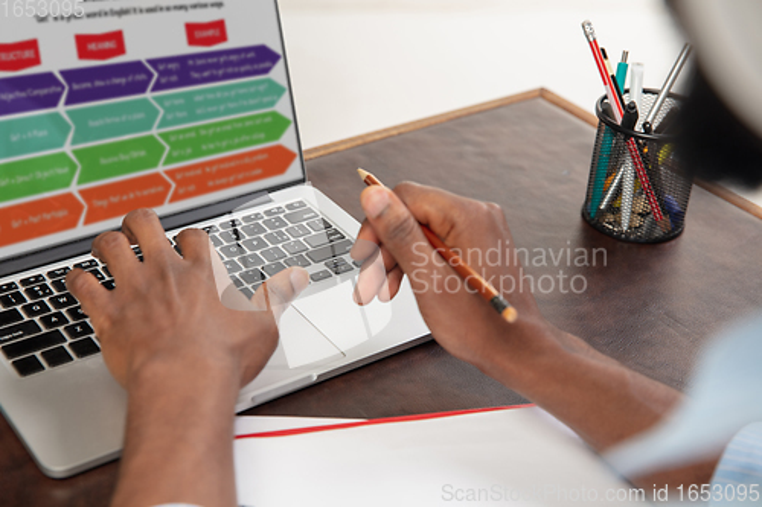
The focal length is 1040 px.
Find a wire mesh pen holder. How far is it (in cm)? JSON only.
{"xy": [636, 178], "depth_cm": 78.6}
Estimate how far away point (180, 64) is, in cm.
79.0
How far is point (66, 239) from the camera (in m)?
0.766
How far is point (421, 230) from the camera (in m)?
0.642
